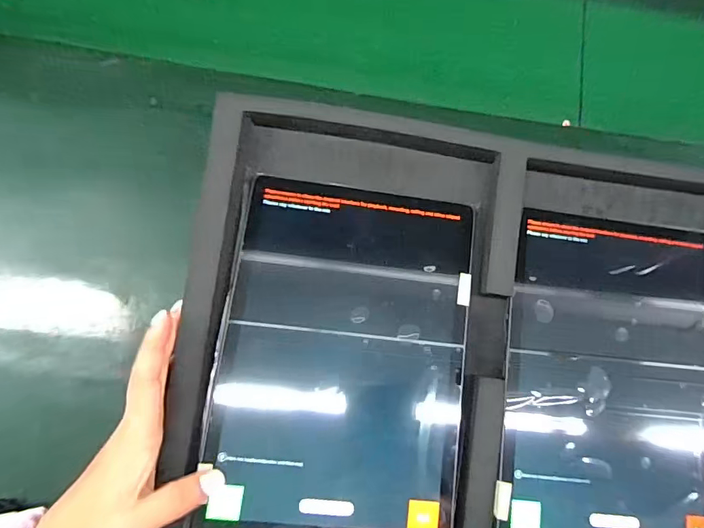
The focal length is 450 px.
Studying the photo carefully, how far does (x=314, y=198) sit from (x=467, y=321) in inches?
5.67

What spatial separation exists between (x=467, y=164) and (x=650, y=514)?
0.943 feet

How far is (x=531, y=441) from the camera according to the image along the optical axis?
290mm

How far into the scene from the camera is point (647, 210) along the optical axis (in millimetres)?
345

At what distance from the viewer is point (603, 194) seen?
35.2 cm

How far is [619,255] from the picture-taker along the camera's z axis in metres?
0.327

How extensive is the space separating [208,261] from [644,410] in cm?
32.7

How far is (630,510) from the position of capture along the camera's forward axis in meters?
0.275

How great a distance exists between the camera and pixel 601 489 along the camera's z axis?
279mm

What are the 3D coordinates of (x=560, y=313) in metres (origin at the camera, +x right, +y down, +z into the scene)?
(0.157, 0.037, 0.318)

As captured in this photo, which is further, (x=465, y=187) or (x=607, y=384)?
(x=465, y=187)

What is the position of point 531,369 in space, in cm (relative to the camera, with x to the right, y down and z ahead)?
(13.1, 7.6, 30.7)

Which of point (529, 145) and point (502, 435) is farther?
point (529, 145)

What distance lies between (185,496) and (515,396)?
218mm

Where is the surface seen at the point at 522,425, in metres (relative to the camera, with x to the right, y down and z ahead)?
(0.121, 0.113, 0.294)

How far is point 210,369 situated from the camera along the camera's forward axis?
309mm

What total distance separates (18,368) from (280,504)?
0.694ft

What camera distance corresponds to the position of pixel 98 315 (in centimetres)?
35.2

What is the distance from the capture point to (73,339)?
0.348m

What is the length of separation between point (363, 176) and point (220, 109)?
109 mm

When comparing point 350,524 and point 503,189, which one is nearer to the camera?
point 350,524
